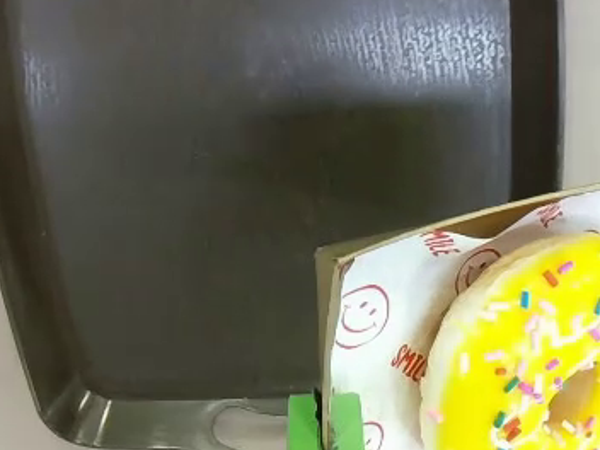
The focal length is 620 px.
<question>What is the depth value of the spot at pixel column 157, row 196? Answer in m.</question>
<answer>0.311 metres</answer>
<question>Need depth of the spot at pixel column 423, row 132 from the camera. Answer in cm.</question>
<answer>29.6 centimetres</answer>
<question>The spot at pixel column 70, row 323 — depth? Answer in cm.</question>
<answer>33.6 centimetres</answer>
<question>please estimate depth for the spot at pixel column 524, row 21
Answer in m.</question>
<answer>0.273 metres</answer>
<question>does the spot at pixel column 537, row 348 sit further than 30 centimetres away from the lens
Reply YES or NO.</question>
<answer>NO</answer>
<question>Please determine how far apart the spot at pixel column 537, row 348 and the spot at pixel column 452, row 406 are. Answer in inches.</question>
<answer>1.1 inches</answer>
